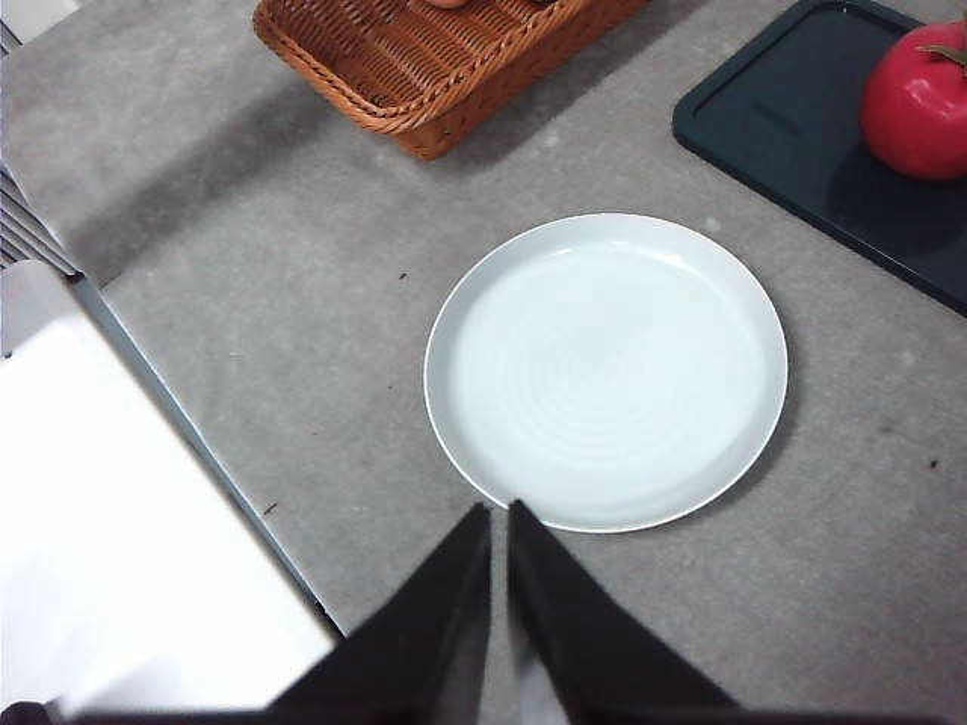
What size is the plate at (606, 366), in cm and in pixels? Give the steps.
Physical size ≈ 18.4 cm
Opposite edges: (423, 373), (786, 373)
Size in the image = 786 − 423 = 363 px
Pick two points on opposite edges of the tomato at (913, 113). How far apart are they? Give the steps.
Physical size ≈ 7.2 cm
Opposite edges: (913, 30), (913, 175)
Size in the image = 175 − 30 = 145 px
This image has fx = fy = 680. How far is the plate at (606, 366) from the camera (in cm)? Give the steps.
Distance = focal length × physical size / size in the image = 680 × 18.4 / 363 = 34.5 cm
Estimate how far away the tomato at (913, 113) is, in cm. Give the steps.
Distance = focal length × physical size / size in the image = 680 × 7.2 / 145 = 33.8 cm
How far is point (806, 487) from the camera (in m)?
0.321
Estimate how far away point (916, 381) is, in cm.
33.5
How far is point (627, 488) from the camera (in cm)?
33.4
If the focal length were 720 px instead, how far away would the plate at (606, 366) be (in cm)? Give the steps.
Distance = focal length × physical size / size in the image = 720 × 18.4 / 363 = 36.5 cm
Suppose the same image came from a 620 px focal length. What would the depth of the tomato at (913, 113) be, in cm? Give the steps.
Distance = focal length × physical size / size in the image = 620 × 7.2 / 145 = 30.8 cm
